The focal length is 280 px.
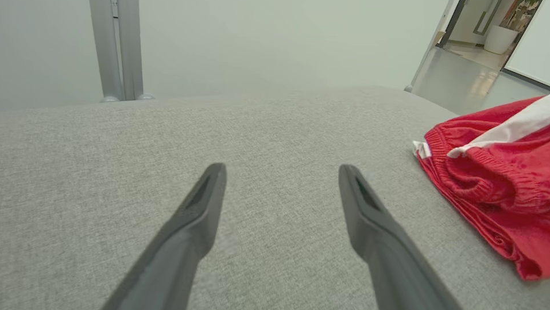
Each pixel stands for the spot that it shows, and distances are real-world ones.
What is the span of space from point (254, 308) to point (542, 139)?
28.5cm

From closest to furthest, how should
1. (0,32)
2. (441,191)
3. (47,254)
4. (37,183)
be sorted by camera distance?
(47,254) < (37,183) < (441,191) < (0,32)

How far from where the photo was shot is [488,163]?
240 mm

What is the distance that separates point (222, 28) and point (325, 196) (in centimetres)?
51.3

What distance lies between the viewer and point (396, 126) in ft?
1.253

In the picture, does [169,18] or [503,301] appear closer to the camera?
[503,301]

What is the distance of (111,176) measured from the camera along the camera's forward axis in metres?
0.196

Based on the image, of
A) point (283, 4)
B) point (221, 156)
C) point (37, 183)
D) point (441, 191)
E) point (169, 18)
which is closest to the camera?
point (37, 183)

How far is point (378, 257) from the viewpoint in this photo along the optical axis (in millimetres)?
72

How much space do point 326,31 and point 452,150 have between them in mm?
577

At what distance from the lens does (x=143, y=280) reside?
6.0 cm

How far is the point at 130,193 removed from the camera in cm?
18.5

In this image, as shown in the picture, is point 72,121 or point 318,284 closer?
point 318,284

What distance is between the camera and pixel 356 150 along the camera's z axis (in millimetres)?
297

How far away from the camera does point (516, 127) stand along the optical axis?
0.258 meters

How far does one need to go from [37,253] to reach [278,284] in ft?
0.416

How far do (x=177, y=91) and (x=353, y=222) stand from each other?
617 millimetres

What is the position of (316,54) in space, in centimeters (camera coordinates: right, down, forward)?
(11.5, -27.7, 77.8)

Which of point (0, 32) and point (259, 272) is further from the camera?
point (0, 32)

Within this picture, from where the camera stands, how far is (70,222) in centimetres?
15.8

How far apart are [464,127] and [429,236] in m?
0.149

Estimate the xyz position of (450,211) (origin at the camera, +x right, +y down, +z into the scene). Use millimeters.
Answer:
(154, 49, 245)

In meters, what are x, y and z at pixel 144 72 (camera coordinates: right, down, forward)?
(-0.267, -0.170, 0.575)
